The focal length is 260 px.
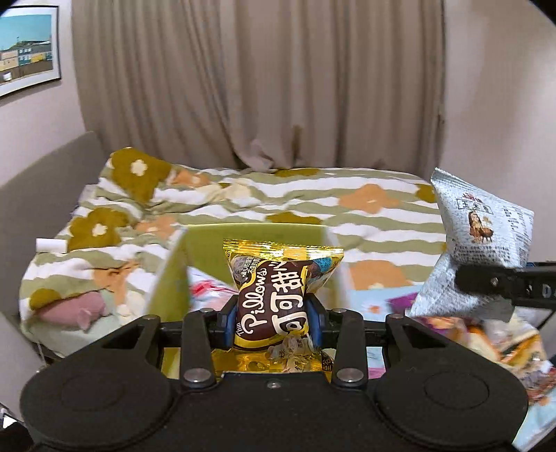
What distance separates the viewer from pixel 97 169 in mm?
1216

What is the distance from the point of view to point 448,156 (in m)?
1.168

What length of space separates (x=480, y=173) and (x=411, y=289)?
3.154 feet

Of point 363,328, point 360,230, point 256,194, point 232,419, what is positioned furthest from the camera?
point 256,194

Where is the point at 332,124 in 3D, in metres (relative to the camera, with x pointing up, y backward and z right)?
(0.622, -1.261, 0.298)

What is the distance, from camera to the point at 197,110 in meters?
1.256

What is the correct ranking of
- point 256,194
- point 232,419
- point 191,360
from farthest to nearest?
1. point 256,194
2. point 191,360
3. point 232,419

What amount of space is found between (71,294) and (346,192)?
1.139m

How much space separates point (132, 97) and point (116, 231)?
0.887 meters

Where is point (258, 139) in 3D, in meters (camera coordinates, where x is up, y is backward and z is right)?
(0.543, -1.296, -0.092)

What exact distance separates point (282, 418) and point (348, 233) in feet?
2.845

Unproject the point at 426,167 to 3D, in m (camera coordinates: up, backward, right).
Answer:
(0.456, -1.341, 0.915)

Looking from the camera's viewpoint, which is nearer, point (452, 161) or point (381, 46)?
point (381, 46)

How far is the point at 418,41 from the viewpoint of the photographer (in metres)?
0.894

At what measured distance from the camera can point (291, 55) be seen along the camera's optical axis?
1010mm

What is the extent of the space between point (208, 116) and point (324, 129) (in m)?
0.634

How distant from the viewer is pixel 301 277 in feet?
0.450

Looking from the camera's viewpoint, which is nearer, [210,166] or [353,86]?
[353,86]

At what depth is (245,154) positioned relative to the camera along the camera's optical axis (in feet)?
4.285

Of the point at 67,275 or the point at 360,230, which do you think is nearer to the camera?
the point at 67,275

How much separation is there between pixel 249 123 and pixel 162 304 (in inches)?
45.22

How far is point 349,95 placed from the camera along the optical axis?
3.831 ft

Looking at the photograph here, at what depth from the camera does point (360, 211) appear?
39.11 inches
